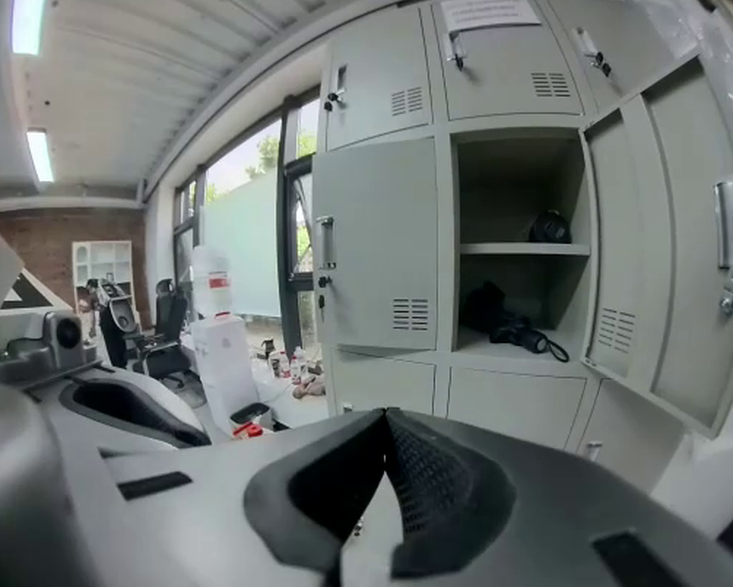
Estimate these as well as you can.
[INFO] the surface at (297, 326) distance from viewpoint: 164 centimetres
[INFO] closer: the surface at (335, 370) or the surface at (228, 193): The surface at (335, 370)
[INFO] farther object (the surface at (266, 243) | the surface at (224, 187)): The surface at (224, 187)
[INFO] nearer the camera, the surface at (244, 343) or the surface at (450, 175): The surface at (450, 175)
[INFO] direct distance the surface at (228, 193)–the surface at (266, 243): 93 centimetres
